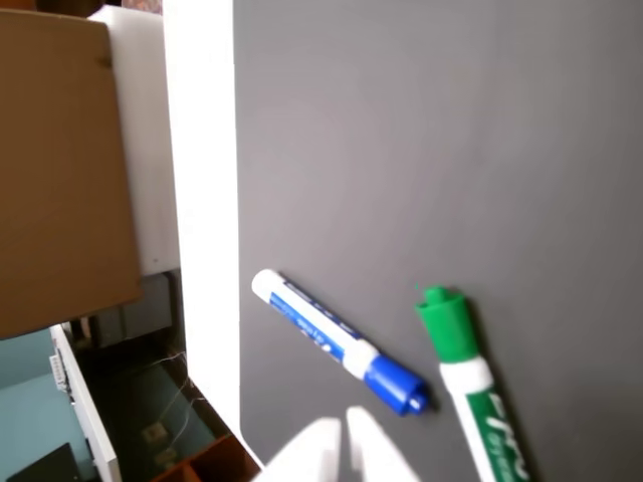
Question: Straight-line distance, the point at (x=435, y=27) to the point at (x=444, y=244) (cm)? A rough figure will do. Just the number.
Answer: 8

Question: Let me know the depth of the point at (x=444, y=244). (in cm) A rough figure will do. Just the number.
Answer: 15

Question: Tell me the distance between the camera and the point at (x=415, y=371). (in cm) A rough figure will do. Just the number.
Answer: 17

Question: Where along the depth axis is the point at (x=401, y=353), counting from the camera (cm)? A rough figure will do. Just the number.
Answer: 17

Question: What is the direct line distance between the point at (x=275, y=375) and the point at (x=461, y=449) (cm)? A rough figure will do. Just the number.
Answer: 16

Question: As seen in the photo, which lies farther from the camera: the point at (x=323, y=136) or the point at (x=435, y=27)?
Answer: point at (x=323, y=136)

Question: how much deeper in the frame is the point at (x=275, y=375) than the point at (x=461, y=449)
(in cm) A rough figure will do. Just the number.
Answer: 12

